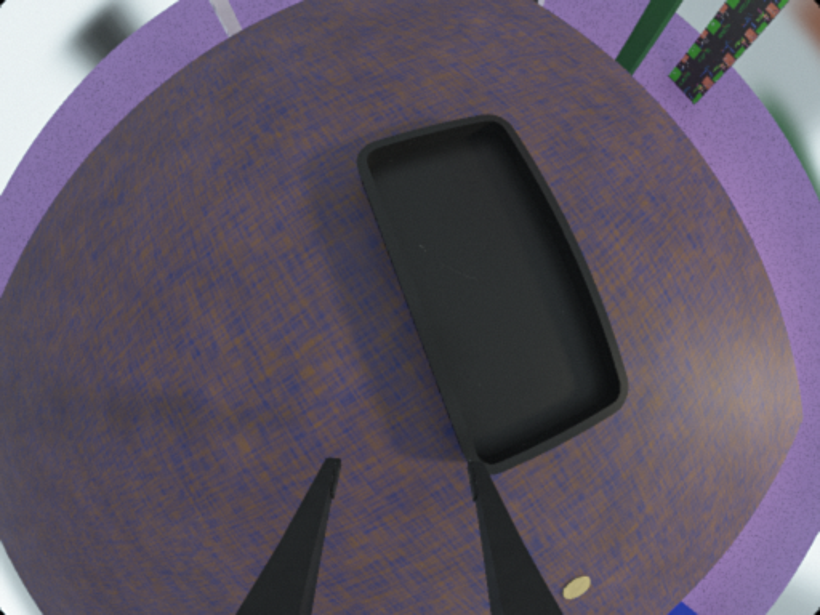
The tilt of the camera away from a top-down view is 9°.
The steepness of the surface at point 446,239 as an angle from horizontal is 0°.
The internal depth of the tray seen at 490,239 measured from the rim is 16 mm.
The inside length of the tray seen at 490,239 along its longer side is 214 mm.
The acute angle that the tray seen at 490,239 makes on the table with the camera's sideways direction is 70°.
